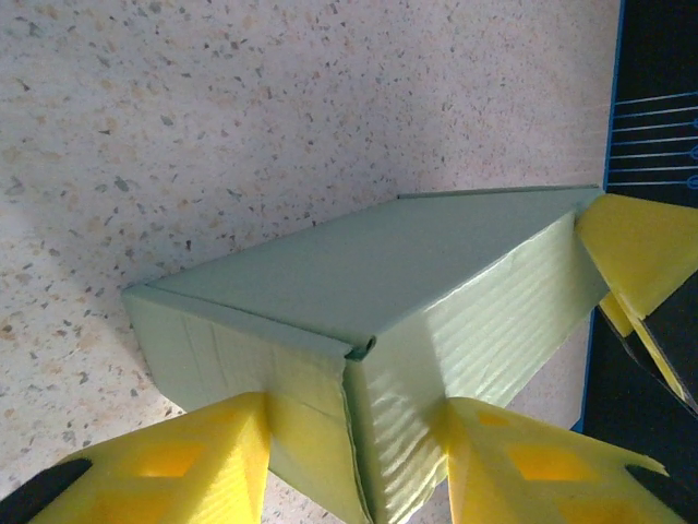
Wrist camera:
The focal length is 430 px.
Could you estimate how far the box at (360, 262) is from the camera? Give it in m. 0.123 m, roughly.
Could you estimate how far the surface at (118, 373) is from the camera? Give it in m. 0.138 m, roughly.
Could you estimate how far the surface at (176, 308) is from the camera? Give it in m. 0.112 m, roughly.
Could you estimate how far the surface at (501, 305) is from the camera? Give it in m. 0.108 m, roughly.
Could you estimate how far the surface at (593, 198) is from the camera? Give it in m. 0.148 m, roughly.
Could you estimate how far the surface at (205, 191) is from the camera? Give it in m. 0.154 m, roughly.
